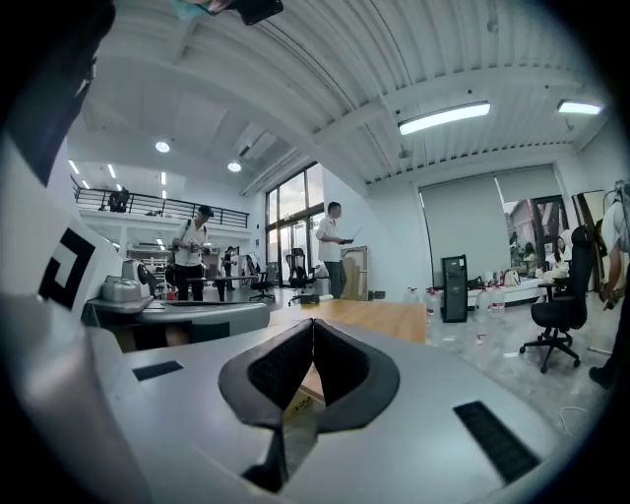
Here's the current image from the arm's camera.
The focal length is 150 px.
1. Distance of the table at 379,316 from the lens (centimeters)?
About 82.5 cm from the camera.
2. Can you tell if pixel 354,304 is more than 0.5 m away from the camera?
yes
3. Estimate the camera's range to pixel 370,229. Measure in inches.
Somewhere near 126.3 in.
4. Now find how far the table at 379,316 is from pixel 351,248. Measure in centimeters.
The distance is about 269.3 cm.
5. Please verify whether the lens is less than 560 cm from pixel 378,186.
yes
